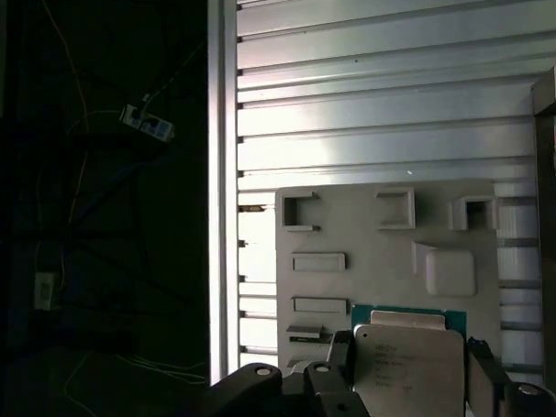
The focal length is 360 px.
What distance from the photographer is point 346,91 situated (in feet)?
1.295

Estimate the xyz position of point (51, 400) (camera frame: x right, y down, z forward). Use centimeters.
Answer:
(-90.5, 76.7, 142.4)

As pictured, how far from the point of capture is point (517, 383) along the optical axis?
114 millimetres

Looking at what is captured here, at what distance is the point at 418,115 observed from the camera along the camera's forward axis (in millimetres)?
374

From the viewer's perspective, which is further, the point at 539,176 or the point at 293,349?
the point at 293,349

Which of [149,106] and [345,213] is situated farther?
[149,106]

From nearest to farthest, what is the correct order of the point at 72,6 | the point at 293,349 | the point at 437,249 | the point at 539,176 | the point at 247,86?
the point at 437,249, the point at 539,176, the point at 293,349, the point at 247,86, the point at 72,6

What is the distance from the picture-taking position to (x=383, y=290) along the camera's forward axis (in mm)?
368

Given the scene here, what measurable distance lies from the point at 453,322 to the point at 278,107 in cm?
31.2

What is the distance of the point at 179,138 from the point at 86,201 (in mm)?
457

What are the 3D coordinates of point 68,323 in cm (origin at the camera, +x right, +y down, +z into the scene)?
(-82.4, 45.5, 140.6)

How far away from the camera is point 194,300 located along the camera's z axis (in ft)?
4.186

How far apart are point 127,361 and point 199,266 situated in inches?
18.56

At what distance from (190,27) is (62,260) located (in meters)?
1.029

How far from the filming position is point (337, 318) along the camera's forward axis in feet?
1.237

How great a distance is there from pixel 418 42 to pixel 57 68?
61.92 inches

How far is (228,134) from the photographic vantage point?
1.388ft

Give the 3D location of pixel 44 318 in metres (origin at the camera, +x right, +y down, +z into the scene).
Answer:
(-0.939, 0.443, 1.436)

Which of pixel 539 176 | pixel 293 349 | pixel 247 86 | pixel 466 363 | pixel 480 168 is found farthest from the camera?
pixel 247 86

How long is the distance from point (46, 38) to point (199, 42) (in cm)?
71.0

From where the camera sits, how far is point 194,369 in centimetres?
126.9

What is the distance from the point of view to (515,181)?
34.9 cm

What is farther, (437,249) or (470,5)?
(470,5)
